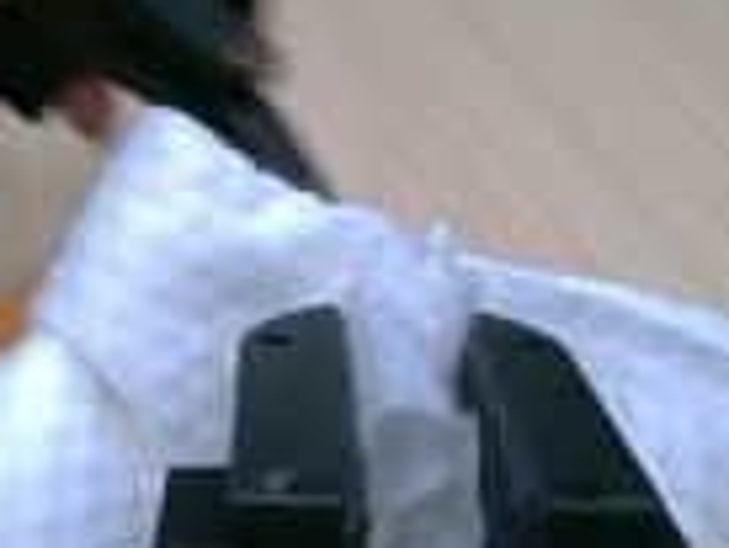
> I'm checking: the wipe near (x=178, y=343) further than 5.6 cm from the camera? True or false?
True.
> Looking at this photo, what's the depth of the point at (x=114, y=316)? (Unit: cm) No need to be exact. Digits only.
10
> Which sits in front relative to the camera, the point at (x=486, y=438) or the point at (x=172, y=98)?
point at (x=486, y=438)
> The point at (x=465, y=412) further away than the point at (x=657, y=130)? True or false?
False.
